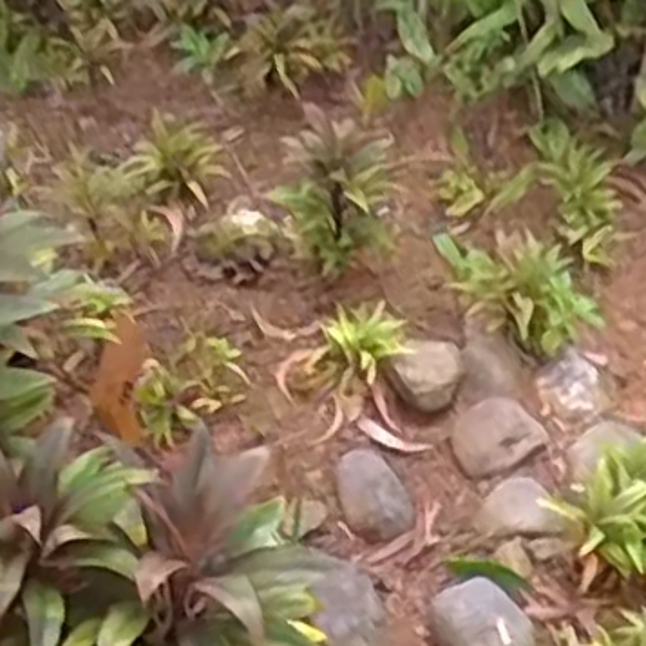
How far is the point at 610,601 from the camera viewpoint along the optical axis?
3.312 ft

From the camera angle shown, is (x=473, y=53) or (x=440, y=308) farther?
(x=473, y=53)

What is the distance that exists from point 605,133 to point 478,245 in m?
0.307

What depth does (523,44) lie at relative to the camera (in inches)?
64.22

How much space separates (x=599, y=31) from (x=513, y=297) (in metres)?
0.543

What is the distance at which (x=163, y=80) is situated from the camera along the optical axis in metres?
1.731

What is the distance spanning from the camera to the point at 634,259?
4.697 ft

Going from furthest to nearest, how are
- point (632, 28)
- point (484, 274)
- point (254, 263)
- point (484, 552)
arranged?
point (632, 28) > point (254, 263) > point (484, 274) > point (484, 552)

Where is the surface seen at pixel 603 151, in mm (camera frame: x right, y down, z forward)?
(403, -245, 1641)

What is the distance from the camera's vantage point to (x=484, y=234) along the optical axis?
4.875 ft

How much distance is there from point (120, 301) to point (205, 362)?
0.128 meters

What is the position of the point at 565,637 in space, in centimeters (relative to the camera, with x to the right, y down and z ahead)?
(21.8, 28.2, 98.2)

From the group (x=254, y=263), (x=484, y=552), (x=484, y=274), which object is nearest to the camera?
(x=484, y=552)

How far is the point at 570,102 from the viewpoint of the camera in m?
1.590

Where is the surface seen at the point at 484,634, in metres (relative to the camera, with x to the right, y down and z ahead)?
(0.142, 0.274, 0.963)

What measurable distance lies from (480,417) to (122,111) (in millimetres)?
785

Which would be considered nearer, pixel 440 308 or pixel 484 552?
pixel 484 552

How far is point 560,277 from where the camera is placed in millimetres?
1265

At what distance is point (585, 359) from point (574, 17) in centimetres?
55.4

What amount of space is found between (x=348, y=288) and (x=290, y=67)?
444 millimetres

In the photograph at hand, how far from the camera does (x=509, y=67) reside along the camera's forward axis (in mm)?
1639

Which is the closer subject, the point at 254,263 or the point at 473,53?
the point at 254,263

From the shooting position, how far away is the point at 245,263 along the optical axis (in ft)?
4.583
